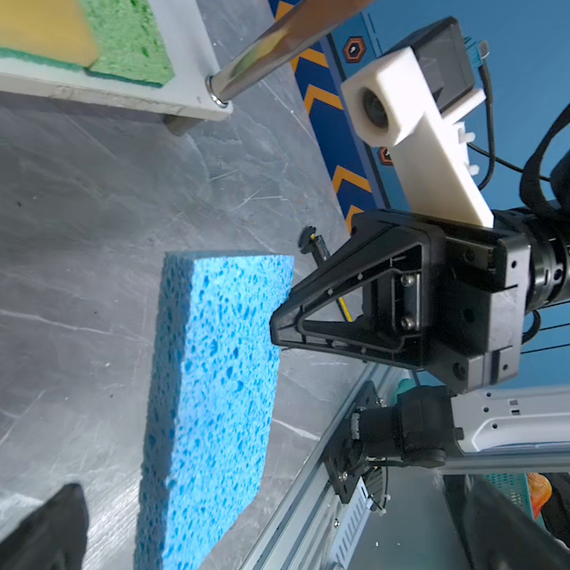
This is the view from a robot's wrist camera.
[request] Making a collage where they overlap and the real depth order is kept, which of the blue sponge seen at column 213, row 379 or the green sponge seen at column 117, row 25 goes behind?
Options: the green sponge | the blue sponge
[reply] the green sponge
[request] With y measured downward from the top of the image, whose center has the higher y number, the green sponge seen at column 117, row 25 or the blue sponge seen at column 213, row 379?
Options: the blue sponge | the green sponge
[reply] the blue sponge
[request] Which is horizontally closer to the right edge of the image, the blue sponge seen at column 213, row 379 or the green sponge seen at column 117, row 25?
Options: the blue sponge | the green sponge
[reply] the blue sponge
[request] Does the green sponge seen at column 117, row 25 lie within pixel columns width / 2 to width?
Options: yes | no
[reply] no
